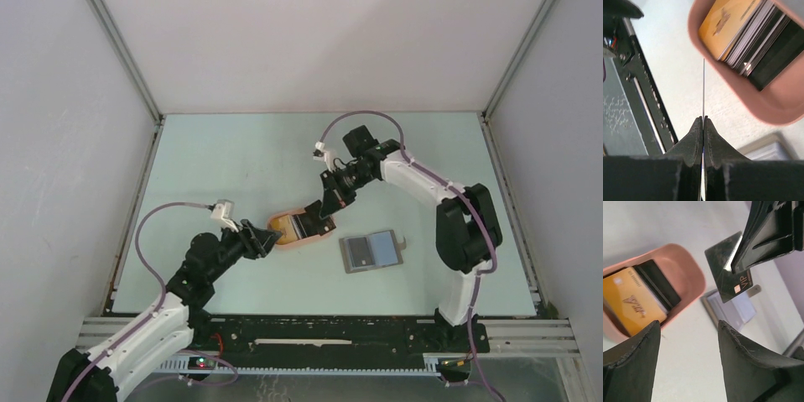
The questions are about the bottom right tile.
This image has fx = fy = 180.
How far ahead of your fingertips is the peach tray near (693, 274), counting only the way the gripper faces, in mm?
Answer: About 160 millimetres.
